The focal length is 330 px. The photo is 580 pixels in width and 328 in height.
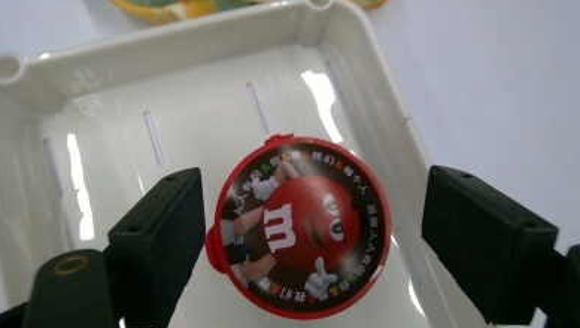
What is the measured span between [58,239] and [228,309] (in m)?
0.10

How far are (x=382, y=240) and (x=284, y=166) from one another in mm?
44

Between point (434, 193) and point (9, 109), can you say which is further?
point (9, 109)

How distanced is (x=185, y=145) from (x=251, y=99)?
0.05 meters

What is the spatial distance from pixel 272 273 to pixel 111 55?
13.8 cm

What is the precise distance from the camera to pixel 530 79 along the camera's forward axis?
24.5cm

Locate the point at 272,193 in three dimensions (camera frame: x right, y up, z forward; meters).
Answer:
(-0.006, -0.010, 0.114)

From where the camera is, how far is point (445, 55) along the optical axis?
0.778 ft

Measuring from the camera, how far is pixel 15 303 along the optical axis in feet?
0.44

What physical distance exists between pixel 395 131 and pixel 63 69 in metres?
0.18

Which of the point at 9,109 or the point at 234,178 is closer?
the point at 234,178

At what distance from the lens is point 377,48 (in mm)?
182

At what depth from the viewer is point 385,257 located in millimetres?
116

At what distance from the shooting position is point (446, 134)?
0.733 ft

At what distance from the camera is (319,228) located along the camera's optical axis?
11.3 cm

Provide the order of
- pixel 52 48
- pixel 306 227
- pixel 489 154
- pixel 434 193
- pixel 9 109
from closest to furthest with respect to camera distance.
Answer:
1. pixel 434 193
2. pixel 306 227
3. pixel 9 109
4. pixel 52 48
5. pixel 489 154

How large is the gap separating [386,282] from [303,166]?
0.380ft

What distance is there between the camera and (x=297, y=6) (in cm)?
18.0

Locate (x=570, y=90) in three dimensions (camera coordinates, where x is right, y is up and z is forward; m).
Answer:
(0.216, 0.057, 0.250)

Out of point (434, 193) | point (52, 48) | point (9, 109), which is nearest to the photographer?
point (434, 193)

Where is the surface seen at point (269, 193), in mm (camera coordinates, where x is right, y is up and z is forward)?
(-7, -10, 114)

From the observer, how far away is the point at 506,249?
67 mm

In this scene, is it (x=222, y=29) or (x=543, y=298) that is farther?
(x=222, y=29)
